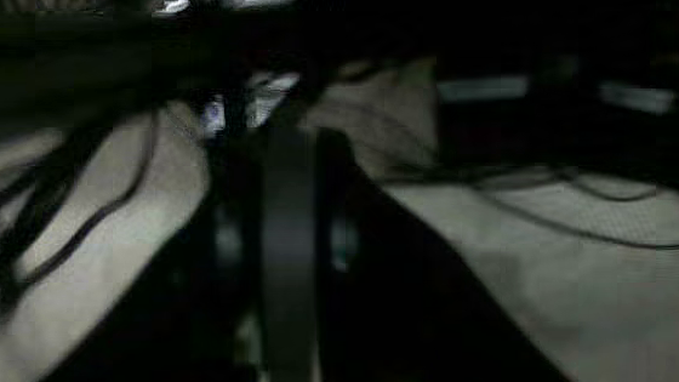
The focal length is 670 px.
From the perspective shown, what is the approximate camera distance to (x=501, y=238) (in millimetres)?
288

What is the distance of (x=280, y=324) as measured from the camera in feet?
0.294

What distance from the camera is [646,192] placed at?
0.276 m

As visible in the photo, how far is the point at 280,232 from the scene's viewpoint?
8.9 centimetres

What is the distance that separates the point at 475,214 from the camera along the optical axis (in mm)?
287
